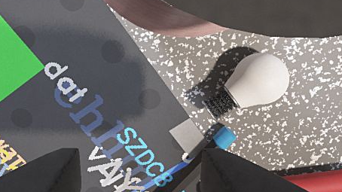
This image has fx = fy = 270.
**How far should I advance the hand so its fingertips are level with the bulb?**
3.4 centimetres.

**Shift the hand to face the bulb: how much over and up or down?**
Right by 5.0 centimetres and up by 2.0 centimetres.

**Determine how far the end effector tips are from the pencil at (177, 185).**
7.0 centimetres.

